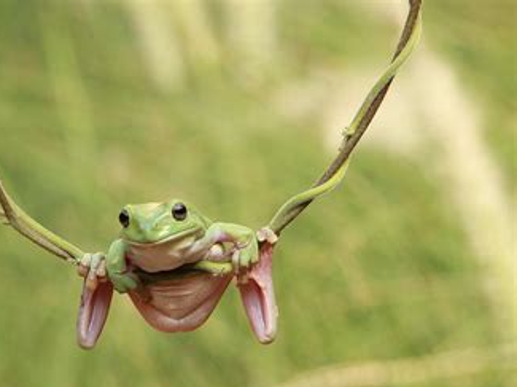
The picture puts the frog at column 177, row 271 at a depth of 67.6 centimeters.
